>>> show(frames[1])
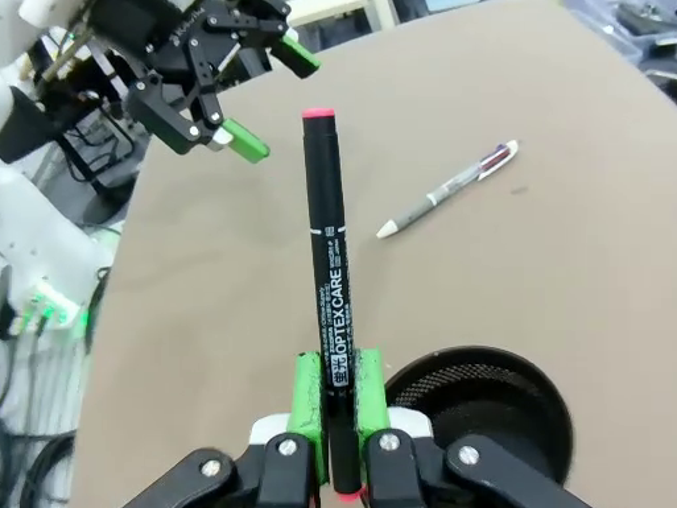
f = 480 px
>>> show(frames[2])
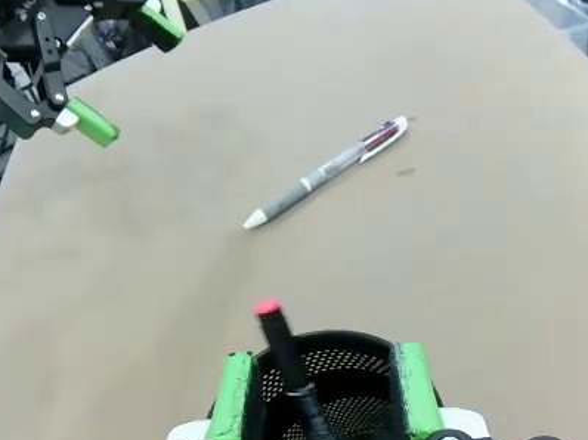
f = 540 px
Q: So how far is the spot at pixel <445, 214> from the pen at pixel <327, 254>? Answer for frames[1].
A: 25.4 cm.
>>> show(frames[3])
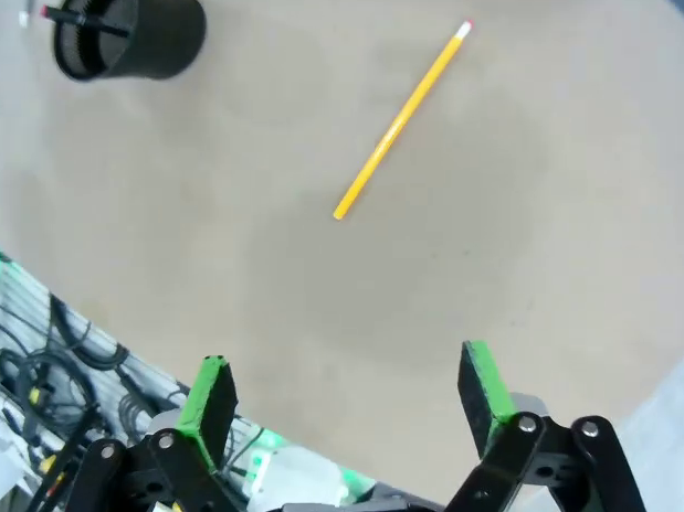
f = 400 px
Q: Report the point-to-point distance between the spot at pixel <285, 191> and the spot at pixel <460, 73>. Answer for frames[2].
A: 17.6 cm.
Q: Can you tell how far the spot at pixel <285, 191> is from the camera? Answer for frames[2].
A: 38.2 cm.
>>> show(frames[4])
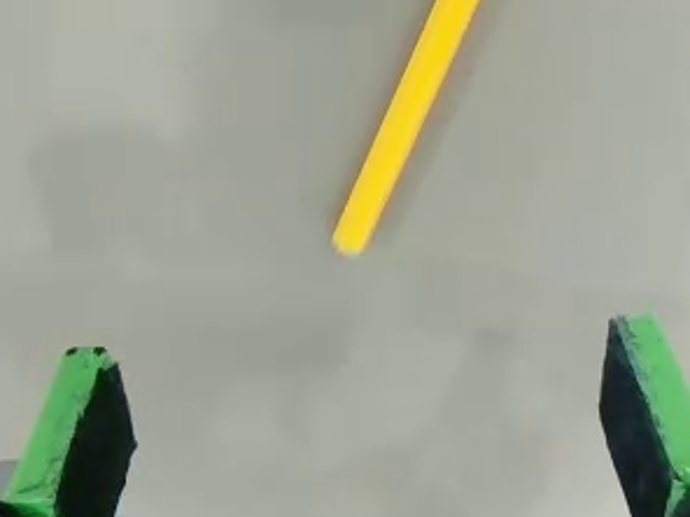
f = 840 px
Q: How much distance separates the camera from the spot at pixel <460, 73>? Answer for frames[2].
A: 41.4 cm.
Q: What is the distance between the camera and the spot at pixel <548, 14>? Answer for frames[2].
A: 175.7 cm.
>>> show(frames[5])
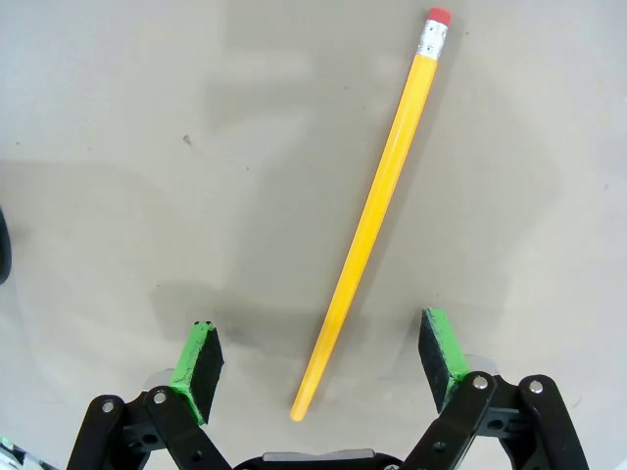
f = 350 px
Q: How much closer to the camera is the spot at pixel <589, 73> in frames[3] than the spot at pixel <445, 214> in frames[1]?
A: 11.0 cm.
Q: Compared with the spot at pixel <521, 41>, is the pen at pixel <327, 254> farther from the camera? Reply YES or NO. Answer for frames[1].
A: NO.
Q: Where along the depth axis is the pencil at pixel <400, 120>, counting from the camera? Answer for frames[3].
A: 28.6 cm.
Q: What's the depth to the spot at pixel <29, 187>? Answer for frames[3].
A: 35.0 cm.
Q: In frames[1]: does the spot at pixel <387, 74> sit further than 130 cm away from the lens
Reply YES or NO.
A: NO.
